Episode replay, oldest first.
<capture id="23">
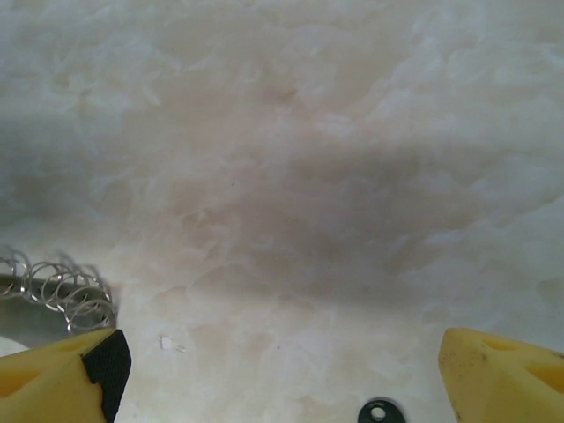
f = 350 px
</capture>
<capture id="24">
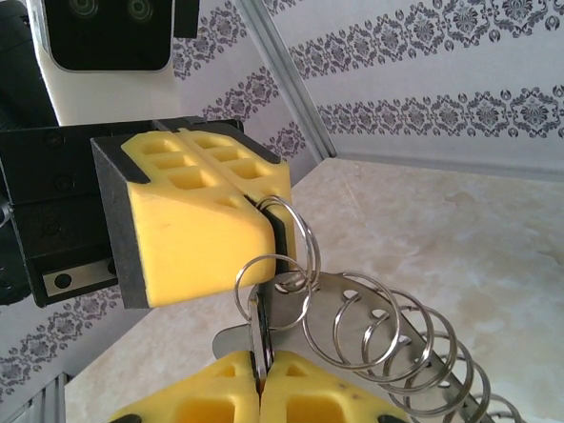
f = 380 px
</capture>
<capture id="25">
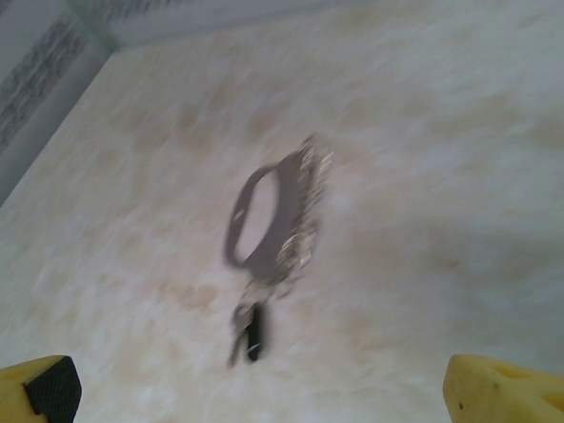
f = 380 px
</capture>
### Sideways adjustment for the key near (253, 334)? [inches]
0.2 left

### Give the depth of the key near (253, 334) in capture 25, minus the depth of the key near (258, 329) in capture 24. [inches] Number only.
8.8

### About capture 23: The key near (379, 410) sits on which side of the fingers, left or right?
right

